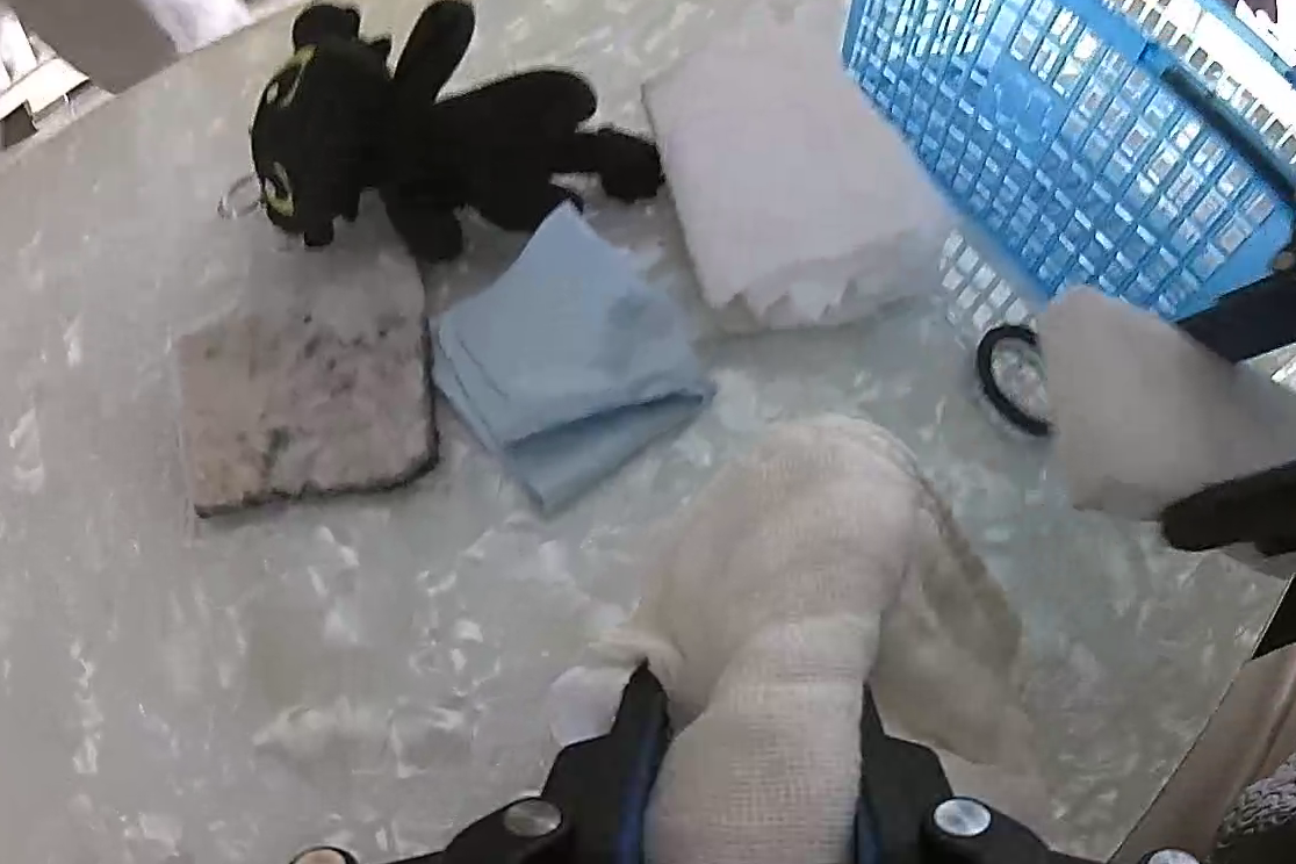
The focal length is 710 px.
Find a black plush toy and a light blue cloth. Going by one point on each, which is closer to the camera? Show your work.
Black plush toy: at (340, 129), depth ~ 18.1 cm
Light blue cloth: at (573, 365), depth ~ 21.0 cm
Comparison: 18.1 < 21.0
Closer to the camera: black plush toy
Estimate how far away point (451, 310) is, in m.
0.218
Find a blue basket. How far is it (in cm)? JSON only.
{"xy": [1115, 139], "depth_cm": 19.6}
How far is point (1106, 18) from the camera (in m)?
0.165
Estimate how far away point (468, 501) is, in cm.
19.8
